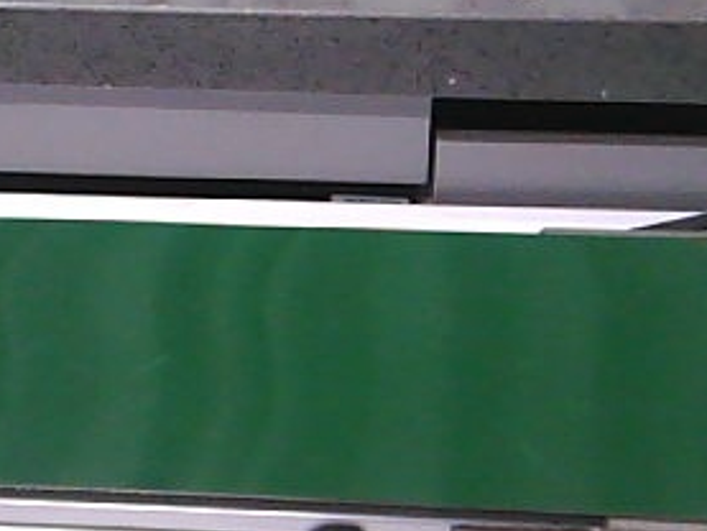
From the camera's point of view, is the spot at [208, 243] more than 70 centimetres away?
nope
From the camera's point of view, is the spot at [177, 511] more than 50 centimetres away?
nope
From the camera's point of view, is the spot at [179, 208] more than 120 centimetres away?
nope
